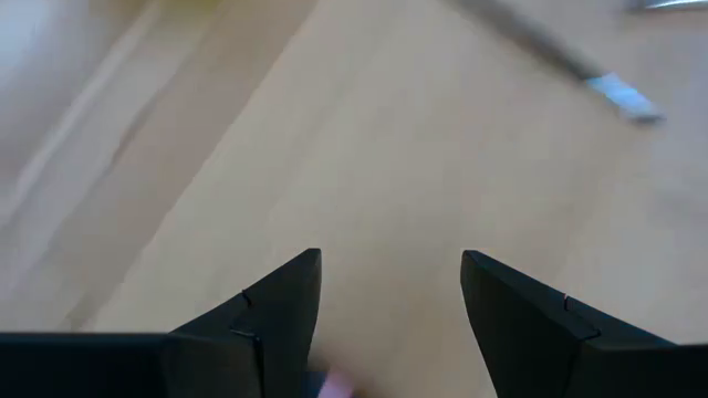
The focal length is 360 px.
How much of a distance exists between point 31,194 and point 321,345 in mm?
192

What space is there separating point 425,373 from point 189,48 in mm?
226

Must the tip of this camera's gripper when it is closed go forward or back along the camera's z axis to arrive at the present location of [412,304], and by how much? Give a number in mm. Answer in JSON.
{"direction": "forward", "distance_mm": 71}

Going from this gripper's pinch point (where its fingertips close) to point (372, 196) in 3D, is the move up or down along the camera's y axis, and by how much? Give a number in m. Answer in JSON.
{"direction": "up", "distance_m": 0.022}

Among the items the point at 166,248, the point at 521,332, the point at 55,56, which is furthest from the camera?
the point at 55,56

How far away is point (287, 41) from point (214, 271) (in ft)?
0.453

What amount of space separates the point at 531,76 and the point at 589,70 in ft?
0.101

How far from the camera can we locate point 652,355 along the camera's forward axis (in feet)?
0.148

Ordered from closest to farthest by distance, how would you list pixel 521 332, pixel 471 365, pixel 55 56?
1. pixel 521 332
2. pixel 471 365
3. pixel 55 56

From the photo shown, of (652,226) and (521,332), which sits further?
(652,226)

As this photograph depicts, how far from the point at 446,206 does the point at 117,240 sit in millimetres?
182

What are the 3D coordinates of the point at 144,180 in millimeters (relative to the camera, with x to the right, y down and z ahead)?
(-122, -12, 204)

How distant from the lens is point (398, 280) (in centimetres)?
18.3

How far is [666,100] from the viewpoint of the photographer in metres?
0.186

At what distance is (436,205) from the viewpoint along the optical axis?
0.615ft

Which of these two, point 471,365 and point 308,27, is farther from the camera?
point 308,27

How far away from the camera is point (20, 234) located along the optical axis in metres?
0.204

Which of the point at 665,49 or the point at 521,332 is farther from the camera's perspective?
the point at 665,49

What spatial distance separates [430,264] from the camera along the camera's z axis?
0.183m

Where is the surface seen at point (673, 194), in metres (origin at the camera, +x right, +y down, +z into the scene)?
(0.159, -0.004, 0.178)

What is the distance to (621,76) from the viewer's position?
190 mm

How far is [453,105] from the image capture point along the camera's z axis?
0.641 feet

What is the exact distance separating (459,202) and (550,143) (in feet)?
0.189

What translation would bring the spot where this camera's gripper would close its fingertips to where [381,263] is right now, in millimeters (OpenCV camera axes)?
(2, 12, 75)

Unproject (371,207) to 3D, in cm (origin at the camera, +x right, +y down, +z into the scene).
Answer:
(0.7, 0.3, 19.0)

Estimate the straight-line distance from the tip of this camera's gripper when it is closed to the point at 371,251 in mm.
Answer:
77

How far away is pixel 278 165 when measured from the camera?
0.651 feet
